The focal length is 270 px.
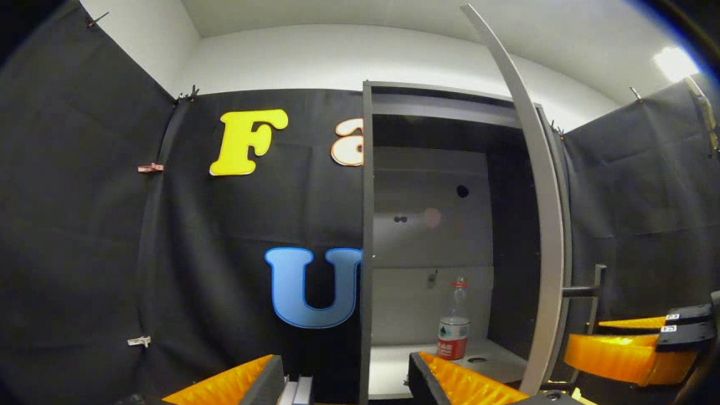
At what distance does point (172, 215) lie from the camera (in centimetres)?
80.7

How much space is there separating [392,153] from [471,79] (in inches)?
31.41

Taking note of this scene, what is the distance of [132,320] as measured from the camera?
579 millimetres

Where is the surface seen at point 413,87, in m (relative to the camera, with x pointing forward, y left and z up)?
(0.491, -0.109, 0.267)

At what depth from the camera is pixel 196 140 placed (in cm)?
89.6

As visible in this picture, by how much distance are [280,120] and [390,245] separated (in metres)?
0.68

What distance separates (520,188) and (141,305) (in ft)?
4.11

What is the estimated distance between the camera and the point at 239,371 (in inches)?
3.92

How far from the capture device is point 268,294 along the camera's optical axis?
2.581 feet

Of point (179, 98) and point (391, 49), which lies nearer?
point (179, 98)

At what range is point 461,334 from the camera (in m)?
0.45

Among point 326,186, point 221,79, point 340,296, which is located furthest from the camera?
point 221,79

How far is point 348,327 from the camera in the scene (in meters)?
0.78

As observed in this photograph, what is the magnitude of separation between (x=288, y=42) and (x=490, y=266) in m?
1.45

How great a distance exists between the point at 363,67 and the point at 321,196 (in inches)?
28.95

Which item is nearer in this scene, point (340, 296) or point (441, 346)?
point (441, 346)

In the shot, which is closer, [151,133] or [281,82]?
[151,133]

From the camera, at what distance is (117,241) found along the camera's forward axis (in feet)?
1.96

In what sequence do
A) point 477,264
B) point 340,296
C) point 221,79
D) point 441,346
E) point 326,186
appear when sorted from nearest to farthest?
1. point 441,346
2. point 477,264
3. point 340,296
4. point 326,186
5. point 221,79

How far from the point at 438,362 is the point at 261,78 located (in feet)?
4.26

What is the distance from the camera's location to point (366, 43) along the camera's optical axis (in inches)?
45.17

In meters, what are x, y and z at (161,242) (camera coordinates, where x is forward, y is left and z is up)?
(0.774, 0.726, -0.144)

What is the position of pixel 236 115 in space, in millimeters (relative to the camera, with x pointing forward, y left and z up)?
(946, 485, 413)
